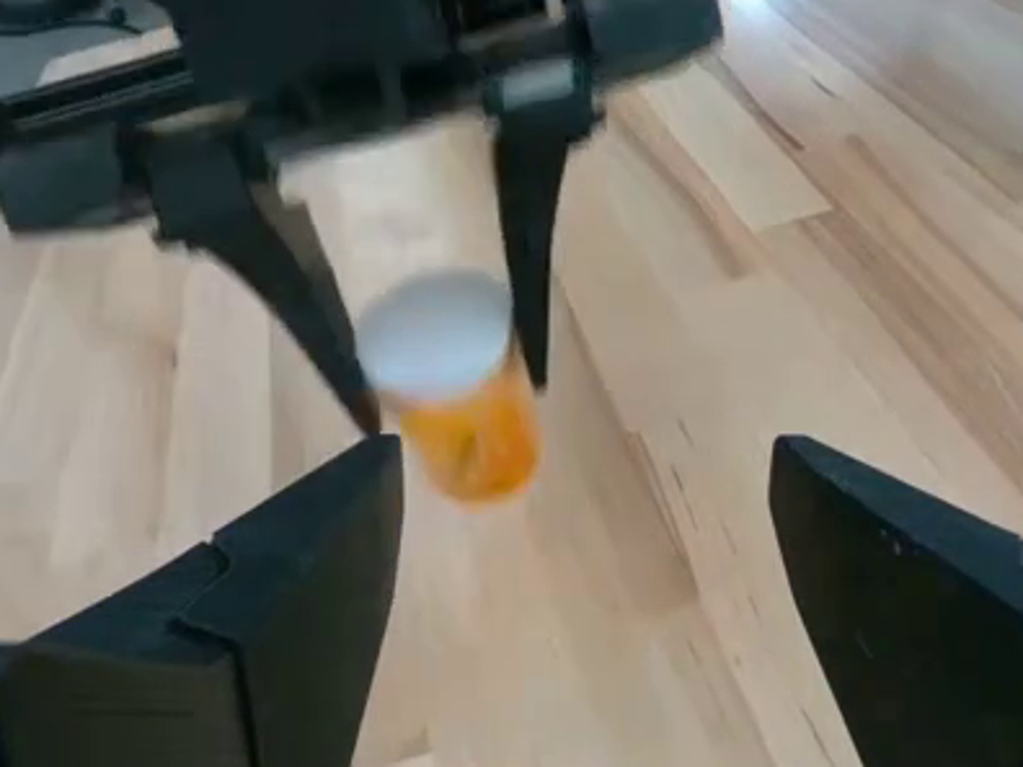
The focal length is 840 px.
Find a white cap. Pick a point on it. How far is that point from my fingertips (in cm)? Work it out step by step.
Where the fingertips would meet: pixel (603, 465), depth: about 10.9 cm
White cap: pixel (435, 329), depth: about 22.7 cm
Forward = object depth - fingertip depth = 22.7 - 10.9 = 11.8 cm
Right of the fingertips: about -3.4 cm
Down from the fingertips: about -1.7 cm
Total distance = sqrt(forward^2 + right^2 + down^2) = sqrt(11.8^2 + (-3.4)^2 + (-1.7)^2) = 12.4 cm
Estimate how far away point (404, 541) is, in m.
0.302
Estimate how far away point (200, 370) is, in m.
0.392
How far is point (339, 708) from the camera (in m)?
0.080
